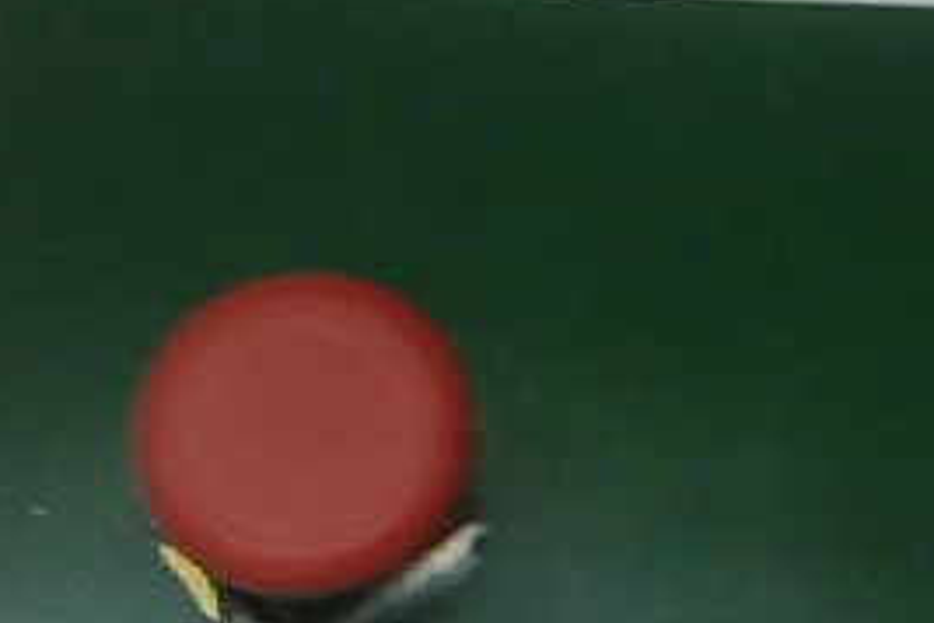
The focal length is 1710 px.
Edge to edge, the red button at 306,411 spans 4.3 cm.
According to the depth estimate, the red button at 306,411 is 22.2 cm from the camera.
